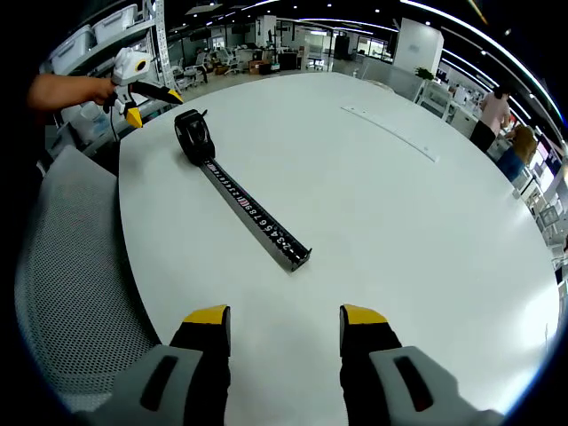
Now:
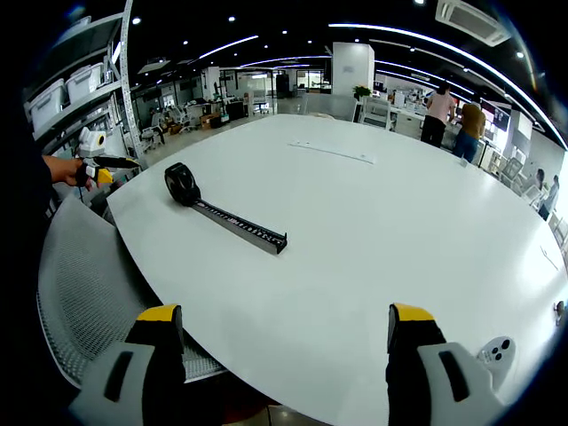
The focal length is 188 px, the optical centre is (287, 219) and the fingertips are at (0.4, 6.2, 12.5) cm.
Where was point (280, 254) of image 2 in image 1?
[296, 273]
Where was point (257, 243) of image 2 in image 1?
[268, 247]
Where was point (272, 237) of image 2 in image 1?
[290, 246]
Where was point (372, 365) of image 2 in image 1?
out of view
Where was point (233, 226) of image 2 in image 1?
[242, 212]
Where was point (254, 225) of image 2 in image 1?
[270, 219]
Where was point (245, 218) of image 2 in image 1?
[260, 204]
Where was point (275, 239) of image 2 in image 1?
[294, 250]
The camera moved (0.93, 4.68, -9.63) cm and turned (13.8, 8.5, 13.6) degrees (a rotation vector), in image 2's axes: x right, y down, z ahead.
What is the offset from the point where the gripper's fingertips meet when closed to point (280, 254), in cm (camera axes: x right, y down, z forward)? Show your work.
Match in image 1: (296, 273)
Lens distortion: small
Without the rotation = (296, 273) rotated by (-13.8, -8.5, -13.6) degrees = (287, 326)
Parallax in y = 326 − 254 = 72 px
Pixels from centre = 326 − 219 = 107 px
Depth = (focal length × move down − pixels from centre × move ahead) / parallax = (188 × 4.68 − 107 × (-9.63)) / 72 = (879.84 − (-1030.41)) / 72 = 1910.25 / 72 = 26.5 cm
Right of the camera = (x − centre x) × depth / focal length = (280 − 287) × 26.5 / 188 = -1.0 cm
Down from the camera = (y − centre y) × depth / focal length = (254 − 219) × 26.5 / 188 = 4.9 cm
Offset = (right, down, depth) − fingertips = (-1.0, 4.9, 26.5) − (0.4, 6.2, 12.5) = (-1.4, -1.3, 14.0) cm
Is that point where the fingertips would close? no
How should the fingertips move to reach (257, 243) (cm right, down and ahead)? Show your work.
Match in image 1: (268, 247)
Lens distortion: small
Without the rotation = (268, 247) rotated by (-13.8, -8.5, -13.6) degrees = (251, 305)
Parallax in y = 305 − 243 = 62 px
Pixels from centre = 305 − 219 = 86 px
Depth = (focal length × move down − pixels from centre × move ahead) / parallax = (188 × 4.68 − 86 × (-9.63)) / 62 = (879.84 − (-828.18)) / 62 = 1708.02 / 62 = 27.5 cm
Right of the camera = (x − centre x) × depth / focal length = (257 − 287) × 27.5 / 188 = -4.4 cm
Down from the camera = (y − centre y) × depth / focal length = (243 − 219) × 27.5 / 188 = 3.5 cm
Offset = (right, down, depth) − fingertips = (-4.4, 3.5, 27.5) − (0.4, 6.2, 12.5) = (-4.8, -2.7, 15.0) cm
Is that point where the fingertips would close? no
